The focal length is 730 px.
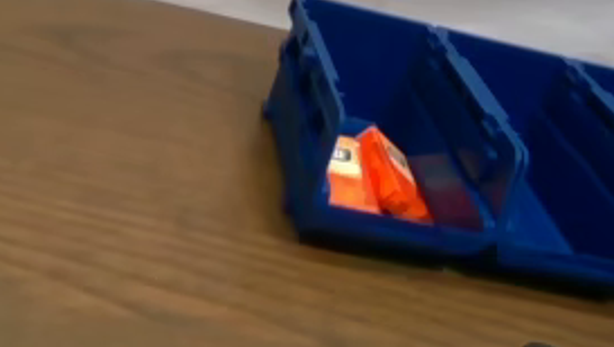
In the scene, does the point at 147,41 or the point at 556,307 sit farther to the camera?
the point at 147,41

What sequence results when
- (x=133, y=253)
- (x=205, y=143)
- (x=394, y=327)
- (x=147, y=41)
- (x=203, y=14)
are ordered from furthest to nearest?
(x=203, y=14)
(x=147, y=41)
(x=205, y=143)
(x=394, y=327)
(x=133, y=253)

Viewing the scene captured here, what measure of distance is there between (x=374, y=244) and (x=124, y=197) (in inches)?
5.40

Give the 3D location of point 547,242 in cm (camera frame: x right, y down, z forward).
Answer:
(14.2, 4.0, 49.5)

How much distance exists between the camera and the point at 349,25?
483 millimetres

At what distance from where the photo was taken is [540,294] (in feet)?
1.474

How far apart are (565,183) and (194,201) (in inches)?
9.73

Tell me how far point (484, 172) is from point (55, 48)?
28.5cm

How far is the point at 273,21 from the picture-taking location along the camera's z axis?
0.617 m

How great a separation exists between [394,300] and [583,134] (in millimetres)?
188

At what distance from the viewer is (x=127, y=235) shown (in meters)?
0.362

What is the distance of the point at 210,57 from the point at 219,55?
11mm

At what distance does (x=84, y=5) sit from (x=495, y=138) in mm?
324

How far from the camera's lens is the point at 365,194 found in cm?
41.2

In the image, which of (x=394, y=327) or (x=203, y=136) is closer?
(x=394, y=327)

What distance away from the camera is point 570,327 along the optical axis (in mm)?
434

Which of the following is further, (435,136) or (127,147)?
(435,136)

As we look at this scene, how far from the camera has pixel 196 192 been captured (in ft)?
1.346

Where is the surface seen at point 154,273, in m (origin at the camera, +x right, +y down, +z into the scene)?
(-0.073, 0.048, 0.347)

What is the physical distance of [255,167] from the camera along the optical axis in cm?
45.0

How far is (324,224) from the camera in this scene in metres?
0.392

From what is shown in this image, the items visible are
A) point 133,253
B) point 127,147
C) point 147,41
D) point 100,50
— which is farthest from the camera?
point 147,41

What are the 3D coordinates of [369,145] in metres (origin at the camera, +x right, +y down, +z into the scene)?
(0.034, -0.017, 0.446)
